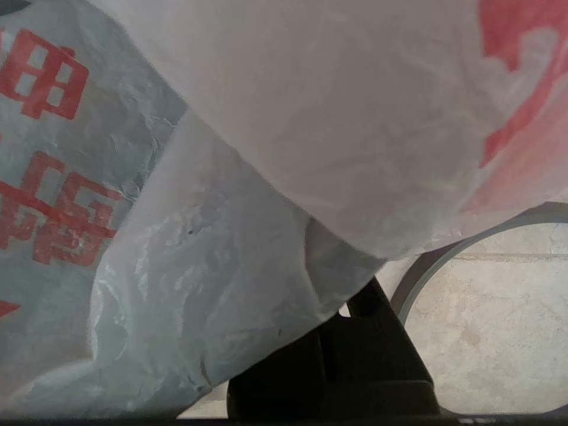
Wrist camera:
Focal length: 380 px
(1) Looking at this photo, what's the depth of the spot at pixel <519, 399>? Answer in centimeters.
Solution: 38.3
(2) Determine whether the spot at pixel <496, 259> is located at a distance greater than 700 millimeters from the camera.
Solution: No.
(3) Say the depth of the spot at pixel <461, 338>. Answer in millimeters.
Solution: 360
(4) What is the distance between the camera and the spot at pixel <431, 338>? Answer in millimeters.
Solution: 361
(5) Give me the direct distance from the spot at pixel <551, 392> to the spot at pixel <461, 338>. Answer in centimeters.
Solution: 12.0
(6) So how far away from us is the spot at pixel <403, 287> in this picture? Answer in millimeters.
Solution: 339
